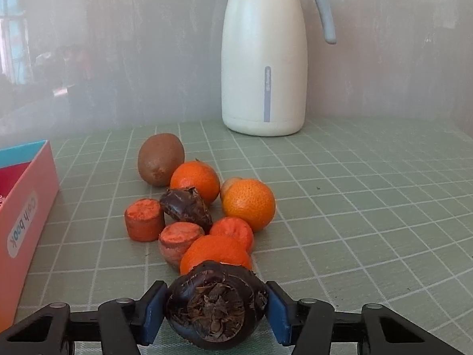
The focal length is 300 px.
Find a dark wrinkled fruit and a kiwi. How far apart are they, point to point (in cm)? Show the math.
Dark wrinkled fruit: at (215, 306), depth: about 11.6 cm
Kiwi: at (161, 154), depth: about 26.6 cm
Offset in the image plane: about 10.4 cm
Depth offset = 26.6 - 11.6 = 15.0 cm
Straight-line distance = sqrt(offset in the image plane^2 + depth offset^2) = sqrt(10.4^2 + 15.0^2) = 18.3 cm
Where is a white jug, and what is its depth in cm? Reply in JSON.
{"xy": [264, 49], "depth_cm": 33.8}
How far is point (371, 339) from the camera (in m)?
0.071
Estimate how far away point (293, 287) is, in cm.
17.5
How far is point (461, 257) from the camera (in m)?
0.180
